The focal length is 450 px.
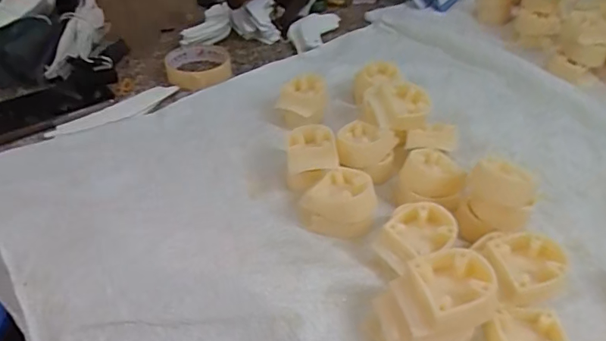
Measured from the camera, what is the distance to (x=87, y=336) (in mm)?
312

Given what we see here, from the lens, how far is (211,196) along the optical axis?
41.5cm

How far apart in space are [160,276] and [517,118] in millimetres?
432

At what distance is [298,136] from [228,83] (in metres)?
0.182

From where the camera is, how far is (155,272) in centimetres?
34.2

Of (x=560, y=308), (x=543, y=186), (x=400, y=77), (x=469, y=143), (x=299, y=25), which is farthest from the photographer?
(x=299, y=25)

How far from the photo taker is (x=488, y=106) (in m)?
0.561

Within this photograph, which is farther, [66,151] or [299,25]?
[299,25]

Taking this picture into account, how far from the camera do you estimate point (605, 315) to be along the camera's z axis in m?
0.340

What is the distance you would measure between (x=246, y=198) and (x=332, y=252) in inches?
3.88

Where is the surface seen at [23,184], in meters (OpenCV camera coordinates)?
(-0.253, 0.013, 0.408)

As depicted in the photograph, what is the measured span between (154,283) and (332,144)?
0.622 ft

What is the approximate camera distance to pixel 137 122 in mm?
513

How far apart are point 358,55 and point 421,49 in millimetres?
91

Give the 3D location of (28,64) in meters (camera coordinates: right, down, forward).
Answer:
(-0.328, -0.126, 0.538)

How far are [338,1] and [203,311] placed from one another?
2.205ft

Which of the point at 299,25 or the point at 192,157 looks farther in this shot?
the point at 299,25

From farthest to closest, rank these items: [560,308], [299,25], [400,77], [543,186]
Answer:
[299,25] > [400,77] > [543,186] > [560,308]

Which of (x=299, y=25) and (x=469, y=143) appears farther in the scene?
(x=299, y=25)

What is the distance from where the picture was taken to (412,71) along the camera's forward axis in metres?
0.620

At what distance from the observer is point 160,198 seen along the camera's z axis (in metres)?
0.407

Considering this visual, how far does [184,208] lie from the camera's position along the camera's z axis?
0.398 m

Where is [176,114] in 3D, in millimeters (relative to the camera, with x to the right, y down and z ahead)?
(-146, -65, 516)
